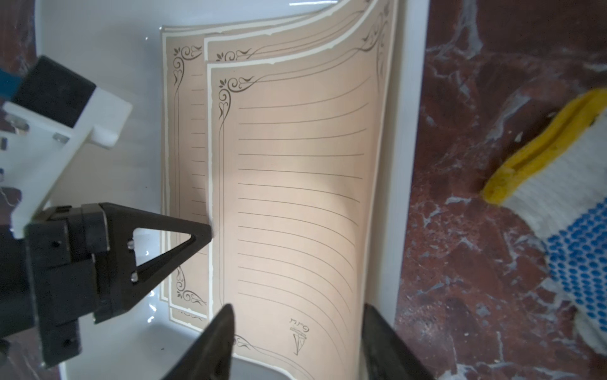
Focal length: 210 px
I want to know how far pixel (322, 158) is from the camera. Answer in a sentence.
The camera is 6.4 inches from pixel (322, 158).

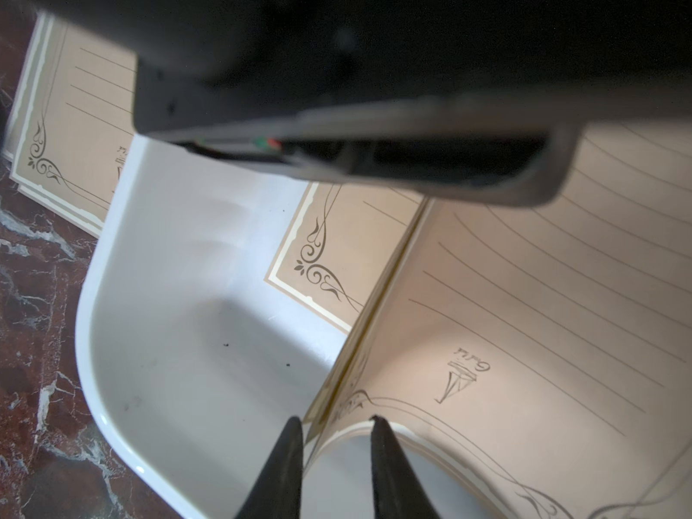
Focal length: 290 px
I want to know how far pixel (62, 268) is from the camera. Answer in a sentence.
The camera is 8.2 inches from pixel (62, 268).

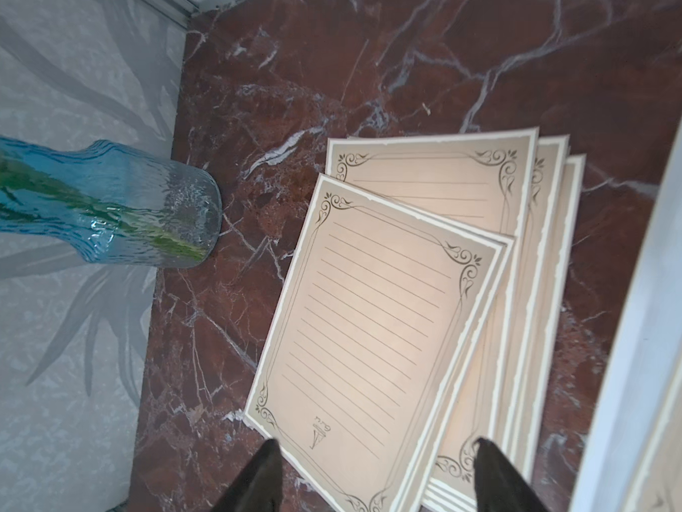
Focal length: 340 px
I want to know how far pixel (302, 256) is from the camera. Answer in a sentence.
The camera is 13.7 inches from pixel (302, 256).

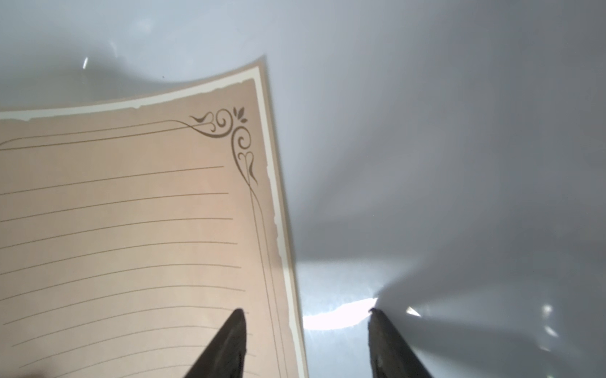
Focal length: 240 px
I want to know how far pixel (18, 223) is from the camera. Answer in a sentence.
The camera is 5.2 inches from pixel (18, 223).

